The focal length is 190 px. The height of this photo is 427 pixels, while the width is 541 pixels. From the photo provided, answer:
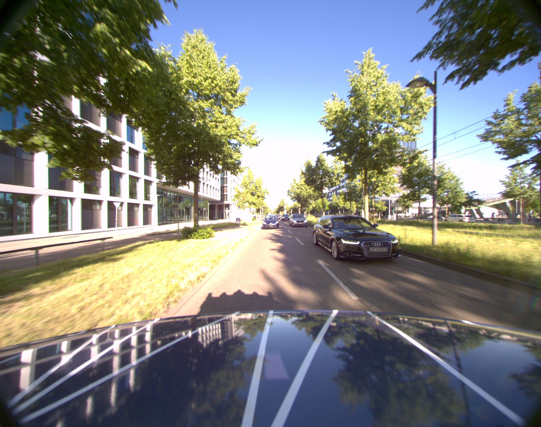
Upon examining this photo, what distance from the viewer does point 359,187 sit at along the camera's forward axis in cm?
4002

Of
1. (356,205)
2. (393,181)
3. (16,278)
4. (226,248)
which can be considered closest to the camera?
(16,278)

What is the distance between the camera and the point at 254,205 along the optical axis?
3968 centimetres

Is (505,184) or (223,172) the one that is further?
(505,184)

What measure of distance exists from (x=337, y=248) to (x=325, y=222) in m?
2.12

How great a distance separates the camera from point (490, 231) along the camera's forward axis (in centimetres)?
1340

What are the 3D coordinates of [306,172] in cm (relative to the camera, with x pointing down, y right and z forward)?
(-507, 411, 2257)

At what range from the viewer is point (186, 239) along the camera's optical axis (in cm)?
1150

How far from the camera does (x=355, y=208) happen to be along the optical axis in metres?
67.9

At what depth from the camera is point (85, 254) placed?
8978 mm

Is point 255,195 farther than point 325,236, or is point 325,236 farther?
point 255,195

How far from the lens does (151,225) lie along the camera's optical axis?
26.9m

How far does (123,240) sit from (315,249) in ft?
46.4

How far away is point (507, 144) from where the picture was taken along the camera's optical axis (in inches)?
500

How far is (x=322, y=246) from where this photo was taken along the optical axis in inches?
298

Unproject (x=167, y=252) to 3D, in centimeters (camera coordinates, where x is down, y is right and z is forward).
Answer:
(158, -443, 813)

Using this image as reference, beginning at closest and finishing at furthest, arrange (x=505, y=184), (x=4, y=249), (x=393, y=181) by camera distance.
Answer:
(x=4, y=249) → (x=505, y=184) → (x=393, y=181)

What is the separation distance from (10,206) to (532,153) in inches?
1397

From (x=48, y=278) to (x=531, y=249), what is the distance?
16289 millimetres

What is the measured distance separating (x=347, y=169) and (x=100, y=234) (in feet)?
73.8

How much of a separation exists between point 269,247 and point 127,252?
6264mm

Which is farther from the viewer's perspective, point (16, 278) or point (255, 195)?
point (255, 195)

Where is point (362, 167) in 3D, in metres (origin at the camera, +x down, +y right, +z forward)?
(-2.78, 5.22, 10.91)
